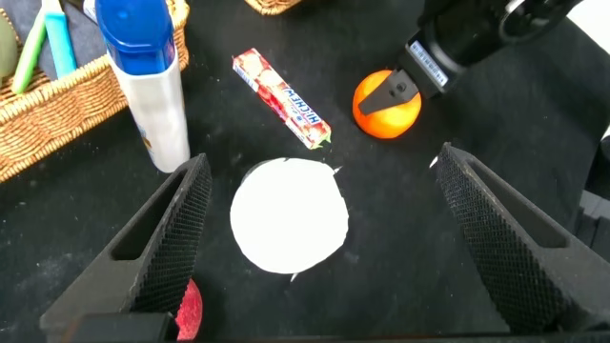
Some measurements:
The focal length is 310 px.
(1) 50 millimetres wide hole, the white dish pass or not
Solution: Nope
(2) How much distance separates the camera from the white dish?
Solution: Roughly 270 millimetres
